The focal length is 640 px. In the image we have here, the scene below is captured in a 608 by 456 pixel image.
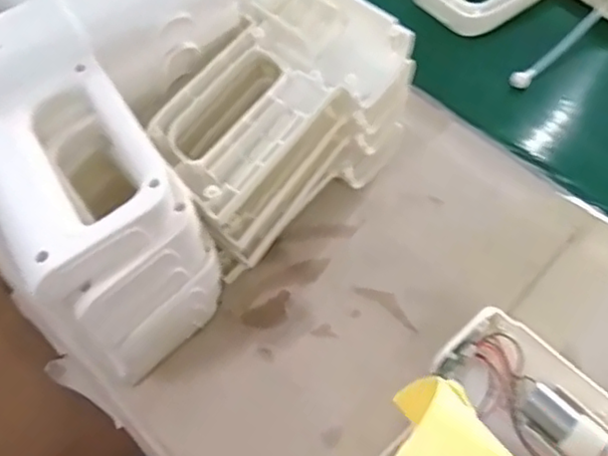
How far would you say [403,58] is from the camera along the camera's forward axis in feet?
1.414

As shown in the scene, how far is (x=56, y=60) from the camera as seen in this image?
372mm

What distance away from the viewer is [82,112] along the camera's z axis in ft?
1.279

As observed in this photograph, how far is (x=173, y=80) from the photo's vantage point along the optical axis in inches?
17.49

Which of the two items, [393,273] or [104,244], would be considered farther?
[393,273]

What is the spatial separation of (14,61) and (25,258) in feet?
0.417

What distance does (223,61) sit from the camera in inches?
17.08

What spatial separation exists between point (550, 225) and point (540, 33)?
0.751 ft

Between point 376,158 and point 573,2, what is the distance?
0.902 feet

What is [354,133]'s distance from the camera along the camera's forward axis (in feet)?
1.528

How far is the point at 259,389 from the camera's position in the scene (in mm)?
449

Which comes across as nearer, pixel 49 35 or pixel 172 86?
pixel 49 35

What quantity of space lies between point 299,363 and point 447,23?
0.354 meters

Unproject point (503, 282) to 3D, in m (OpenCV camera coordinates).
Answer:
(0.147, 0.039, 0.470)

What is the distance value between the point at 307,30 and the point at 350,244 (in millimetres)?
164

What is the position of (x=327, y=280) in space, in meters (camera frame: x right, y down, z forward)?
(0.019, 0.038, 0.483)

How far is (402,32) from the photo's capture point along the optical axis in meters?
0.422

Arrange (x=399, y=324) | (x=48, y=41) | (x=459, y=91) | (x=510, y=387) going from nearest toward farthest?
(x=48, y=41)
(x=510, y=387)
(x=399, y=324)
(x=459, y=91)

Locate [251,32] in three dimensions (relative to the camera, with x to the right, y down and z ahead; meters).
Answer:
(-0.037, -0.138, 0.442)

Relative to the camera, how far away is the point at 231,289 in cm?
48.1

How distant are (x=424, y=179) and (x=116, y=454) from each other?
36.8 cm

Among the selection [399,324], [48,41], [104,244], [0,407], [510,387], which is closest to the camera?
[104,244]

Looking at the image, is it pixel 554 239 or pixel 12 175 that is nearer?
pixel 12 175
